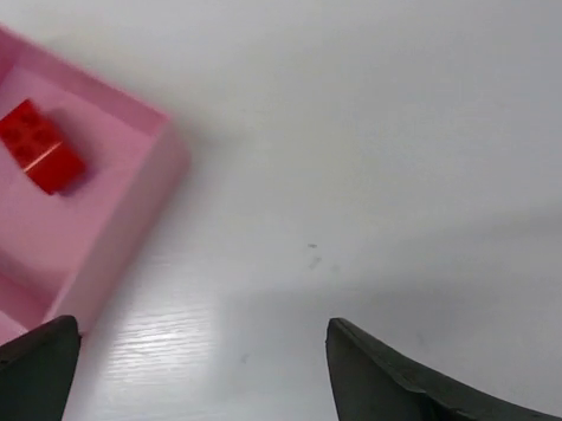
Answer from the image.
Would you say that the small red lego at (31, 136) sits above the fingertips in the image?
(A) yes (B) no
(A) yes
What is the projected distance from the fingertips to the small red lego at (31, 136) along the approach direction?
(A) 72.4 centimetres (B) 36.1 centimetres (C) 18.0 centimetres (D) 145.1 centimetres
(C) 18.0 centimetres
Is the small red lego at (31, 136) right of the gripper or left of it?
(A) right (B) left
(B) left
